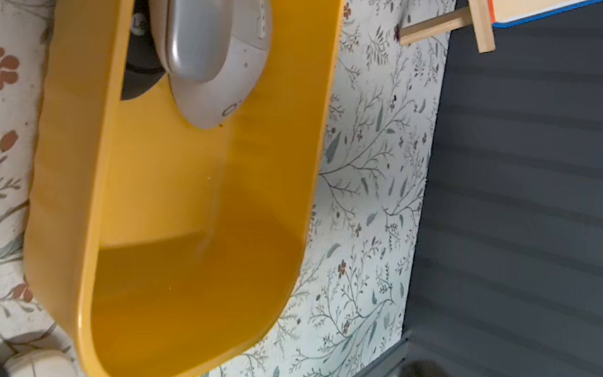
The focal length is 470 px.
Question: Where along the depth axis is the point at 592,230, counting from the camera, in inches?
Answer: 27.8 in

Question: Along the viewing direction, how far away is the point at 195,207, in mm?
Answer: 295 mm

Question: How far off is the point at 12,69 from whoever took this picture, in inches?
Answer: 6.9 in

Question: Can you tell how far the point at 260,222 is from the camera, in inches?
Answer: 11.8 in

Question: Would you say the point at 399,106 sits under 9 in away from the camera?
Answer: nope

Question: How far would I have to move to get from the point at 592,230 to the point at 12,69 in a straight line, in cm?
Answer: 71.9 cm

